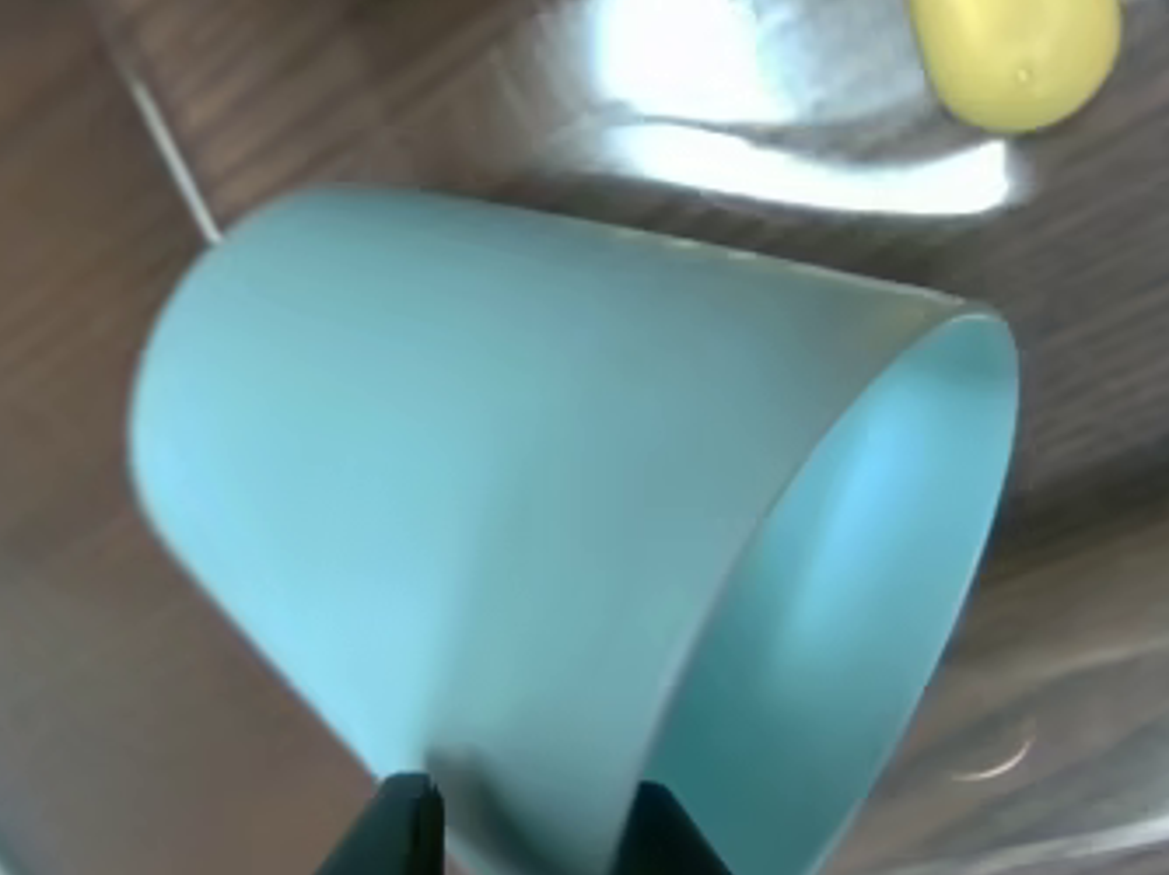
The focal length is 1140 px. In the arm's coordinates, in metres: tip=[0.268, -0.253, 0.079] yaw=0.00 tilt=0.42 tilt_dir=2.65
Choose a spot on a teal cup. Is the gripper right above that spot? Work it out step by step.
Teal cup: at (575, 467)
Where the gripper would land: (524, 825)
Gap right in the picture ≈ 0.001 m
Gap up in the picture ≈ 0.029 m
Picture right, in the arm's axes = (cos(yaw), sin(yaw)) = (cos(0.00), sin(0.00)) = (1.000, 0.000)
Picture up, in the arm's axes = (-sin(yaw), cos(yaw)) = (0.000, 1.000)
Move = gap right × picture right + gap up × picture up = 0.001 × (1.000, 0.000) + 0.029 × (0.000, 1.000) = (0.001, 0.029) m
Goal = tip + move = (0.268, -0.253) + (0.001, 0.029) = (0.269, -0.224) m
Distance to move = √(0.001² + 0.029²) = 0.029 m
Lined up (within 0.02 m)? 0.029 ≥ 0.02, so no
